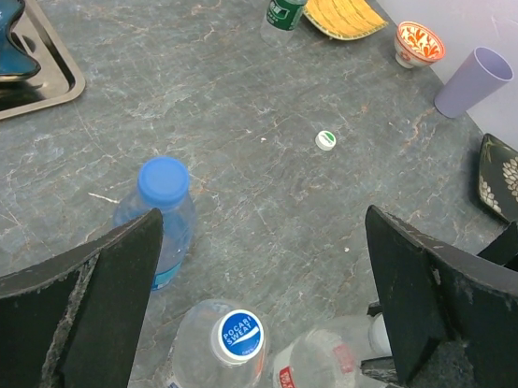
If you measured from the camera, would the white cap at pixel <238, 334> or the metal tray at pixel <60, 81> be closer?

The white cap

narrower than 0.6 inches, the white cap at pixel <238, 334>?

No

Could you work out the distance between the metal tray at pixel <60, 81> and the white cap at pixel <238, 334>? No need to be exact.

44 centimeters

